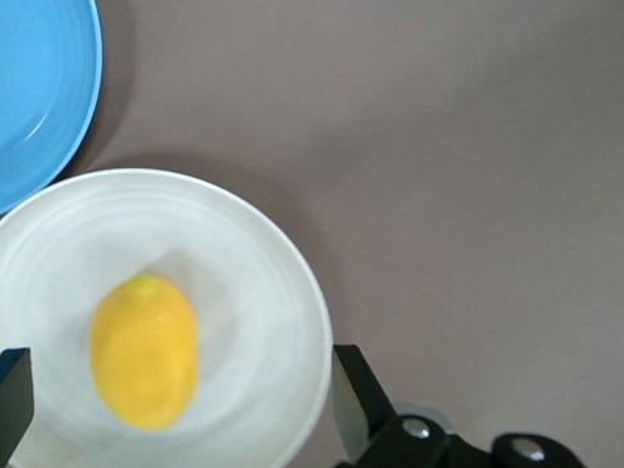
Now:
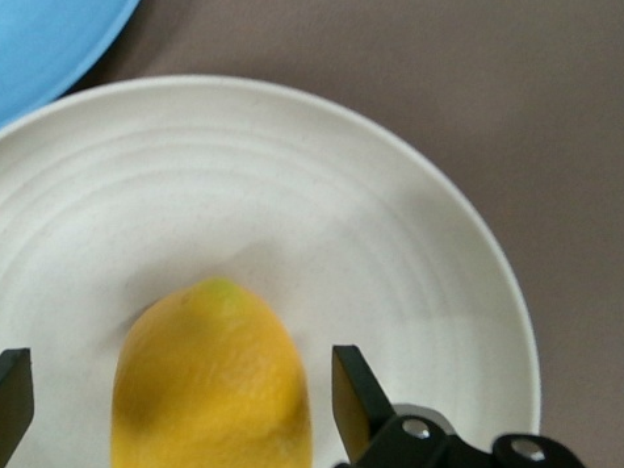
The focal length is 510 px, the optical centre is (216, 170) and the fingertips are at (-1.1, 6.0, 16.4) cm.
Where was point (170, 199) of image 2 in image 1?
[120, 228]
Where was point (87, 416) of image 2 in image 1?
[84, 353]
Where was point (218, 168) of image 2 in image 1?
[146, 209]
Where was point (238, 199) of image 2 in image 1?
[159, 226]
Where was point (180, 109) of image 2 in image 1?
[118, 182]
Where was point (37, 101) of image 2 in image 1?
[39, 185]
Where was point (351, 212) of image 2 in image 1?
[224, 230]
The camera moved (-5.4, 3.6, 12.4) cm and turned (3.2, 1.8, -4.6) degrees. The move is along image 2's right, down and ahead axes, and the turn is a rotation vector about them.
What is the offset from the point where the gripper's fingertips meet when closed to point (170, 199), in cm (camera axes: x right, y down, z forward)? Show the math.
Same point in image 1: (120, 228)
Lens distortion: small
With the camera's turn undone = (120, 228) rotated by (-3.2, -1.8, 4.6) degrees = (97, 249)
Shift in x = 97 - 170 = -73 px
Pixels from centre = 97 - 216 = -119 px
Depth = (focal length * move right - pixels from centre * move ahead) / shift = (510 * (-5.4) - (-119) * 12.4) / (-73) = (-2754 - (-1475.6)) / (-73) = -1278.4 / (-73) = 17.5 cm
Right of the camera = (x - centre x) * depth / focal length = (170 - 216) * 17.5 / 510 = -1.6 cm
Down from the camera = (y - centre y) * depth / focal length = (199 - 170) * 17.5 / 510 = 1.0 cm
Offset = (right, down, depth) - fingertips = (-1.6, 1.0, 17.5) - (-1.1, 6.0, 16.4) = (-0.5, -5.0, 1.1) cm
Would the fingertips close on that exact spot? no
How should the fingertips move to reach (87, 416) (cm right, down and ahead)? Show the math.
Same point in image 1: (84, 353)
Lens distortion: small
With the camera's turn undone = (84, 353) rotated by (-3.2, -1.8, 4.6) degrees = (48, 375)
Shift in y = 375 - 416 = -41 px
Pixels from centre = 375 - 170 = 205 px
Depth = (focal length * move down - pixels from centre * move ahead) / shift = (510 * 3.6 - 205 * 12.4) / (-41) = (1836 - 2542) / (-41) = -706 / (-41) = 17.2 cm
Right of the camera = (x - centre x) * depth / focal length = (87 - 216) * 17.2 / 510 = -4.4 cm
Down from the camera = (y - centre y) * depth / focal length = (416 - 170) * 17.2 / 510 = 8.3 cm
Offset = (right, down, depth) - fingertips = (-4.4, 8.3, 17.2) - (-1.1, 6.0, 16.4) = (-3.3, 2.3, 0.8) cm
Would the fingertips close on that exact spot? no
